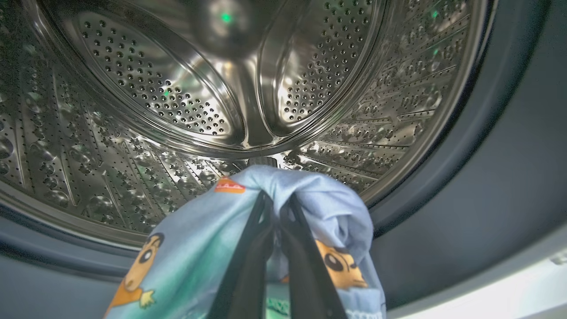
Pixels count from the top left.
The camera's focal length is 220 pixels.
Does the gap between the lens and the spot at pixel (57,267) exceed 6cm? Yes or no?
Yes.

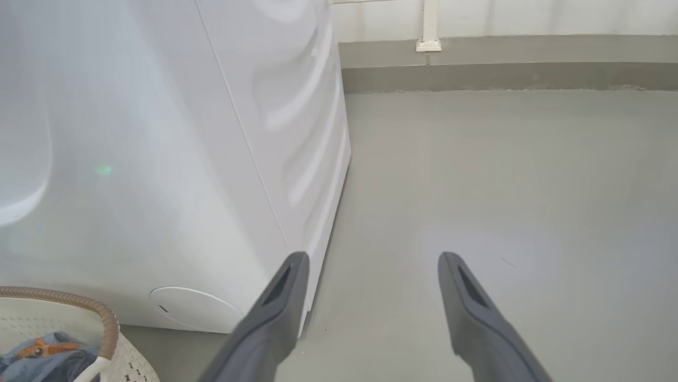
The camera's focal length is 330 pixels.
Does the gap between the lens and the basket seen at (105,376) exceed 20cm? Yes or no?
Yes.

